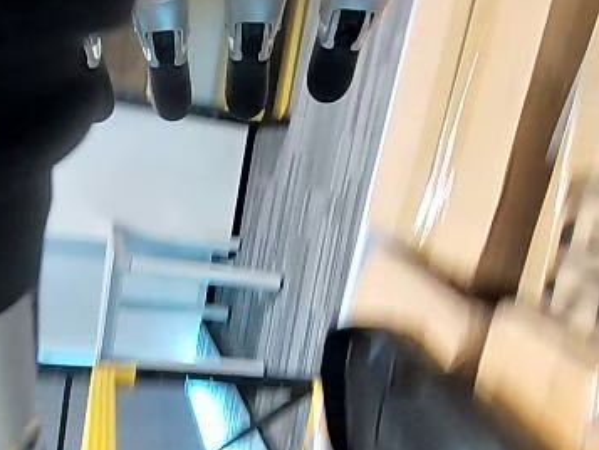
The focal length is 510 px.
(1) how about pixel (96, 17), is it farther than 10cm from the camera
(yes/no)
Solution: no
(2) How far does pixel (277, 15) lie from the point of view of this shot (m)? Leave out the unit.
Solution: 0.141
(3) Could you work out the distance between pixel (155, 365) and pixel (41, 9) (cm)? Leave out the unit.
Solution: 109.7
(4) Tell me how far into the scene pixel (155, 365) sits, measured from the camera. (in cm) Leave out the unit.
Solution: 105.7
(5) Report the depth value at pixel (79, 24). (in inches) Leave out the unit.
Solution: 2.0
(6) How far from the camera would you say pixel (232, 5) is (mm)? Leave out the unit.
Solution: 134
